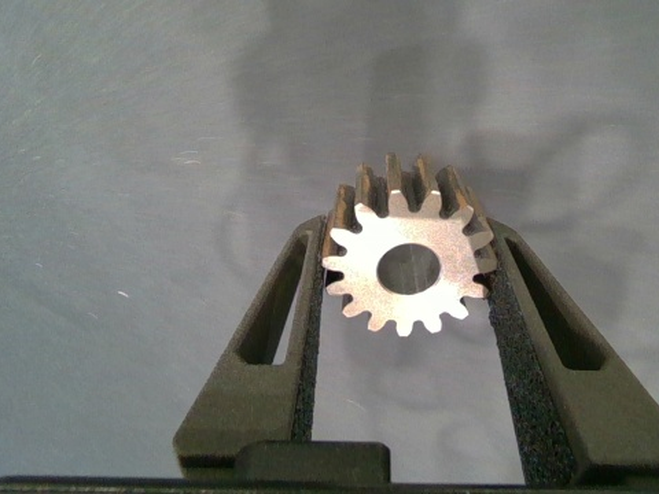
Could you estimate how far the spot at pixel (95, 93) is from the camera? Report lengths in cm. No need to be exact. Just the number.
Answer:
15
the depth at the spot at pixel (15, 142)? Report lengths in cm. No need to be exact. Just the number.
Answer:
16
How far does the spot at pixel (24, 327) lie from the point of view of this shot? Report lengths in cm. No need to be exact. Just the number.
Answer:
20
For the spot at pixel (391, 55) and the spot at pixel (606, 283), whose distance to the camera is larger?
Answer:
spot at pixel (606, 283)
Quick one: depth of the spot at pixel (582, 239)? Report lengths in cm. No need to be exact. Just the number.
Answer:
17
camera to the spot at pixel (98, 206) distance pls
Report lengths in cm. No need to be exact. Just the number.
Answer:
17
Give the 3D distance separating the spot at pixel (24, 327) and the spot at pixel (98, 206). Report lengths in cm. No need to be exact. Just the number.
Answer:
7
